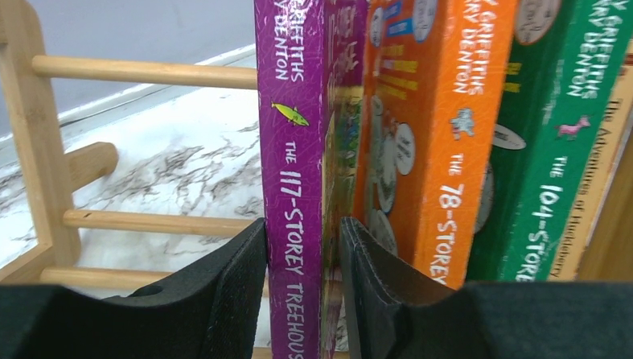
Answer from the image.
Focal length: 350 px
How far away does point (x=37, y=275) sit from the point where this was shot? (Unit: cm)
25.7 cm
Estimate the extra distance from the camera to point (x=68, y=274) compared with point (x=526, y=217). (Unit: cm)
13.1 cm
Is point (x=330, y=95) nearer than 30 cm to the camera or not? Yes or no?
yes
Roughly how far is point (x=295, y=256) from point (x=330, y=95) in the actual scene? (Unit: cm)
6.0 cm
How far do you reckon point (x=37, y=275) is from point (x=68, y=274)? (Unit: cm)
2.0 cm
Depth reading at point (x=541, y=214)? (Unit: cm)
12.9 cm
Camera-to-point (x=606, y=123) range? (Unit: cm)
14.0 cm
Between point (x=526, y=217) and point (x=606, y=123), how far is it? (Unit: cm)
5.5 cm
